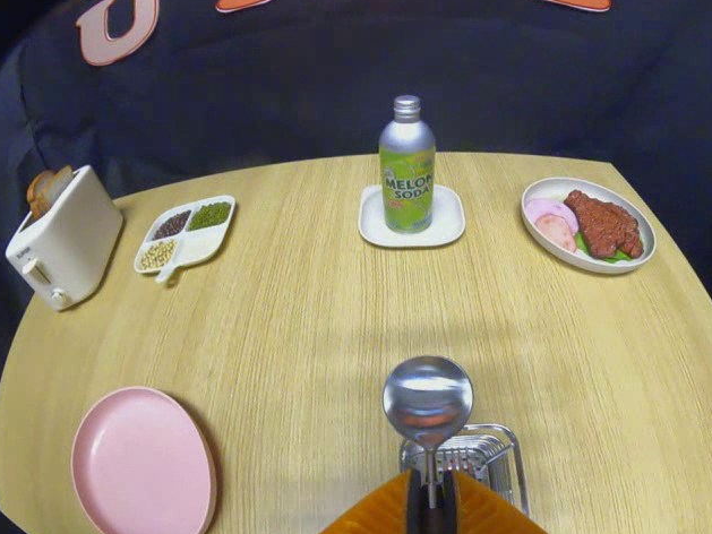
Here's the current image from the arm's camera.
Prompt: Work out how far the spoon at (428,402) is from the pale wooden table at (334,323). In cm, please. Use a full sentence.
Response: The actual distance between the spoon at (428,402) and the pale wooden table at (334,323) is close to 25.5 cm.

Prompt: Which is farther out, the pale wooden table at (334,323) or the spoon at (428,402)? Use a full sentence.
Response: Between the pale wooden table at (334,323) and the spoon at (428,402), the more distant from the lens is the pale wooden table.

Prompt: How far away from the viewer does the spot at (238,214) sit in cm? Use a full sentence.
Response: The camera sees the spot at (238,214) at a depth of 56.0 cm.

Prompt: Which is the more faraway one, the spot at (516,524) or the spot at (414,408)? Use a full sentence.
Response: Comparing the spot at (414,408) and the spot at (516,524), the more distant object is the spot at (414,408).

